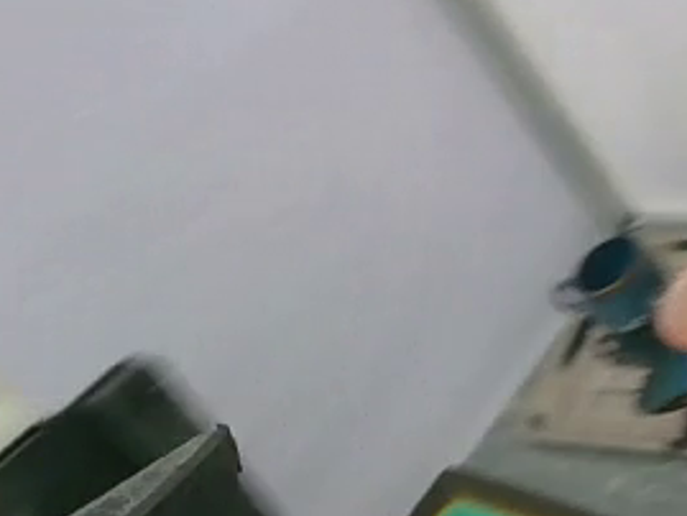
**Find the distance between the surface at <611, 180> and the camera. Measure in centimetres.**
106 centimetres

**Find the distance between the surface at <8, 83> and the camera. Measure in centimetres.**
80 centimetres

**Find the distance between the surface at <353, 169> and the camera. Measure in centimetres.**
94 centimetres

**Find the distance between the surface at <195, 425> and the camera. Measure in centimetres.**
31 centimetres

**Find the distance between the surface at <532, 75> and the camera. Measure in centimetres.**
101 centimetres

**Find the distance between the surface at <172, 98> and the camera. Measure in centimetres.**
86 centimetres

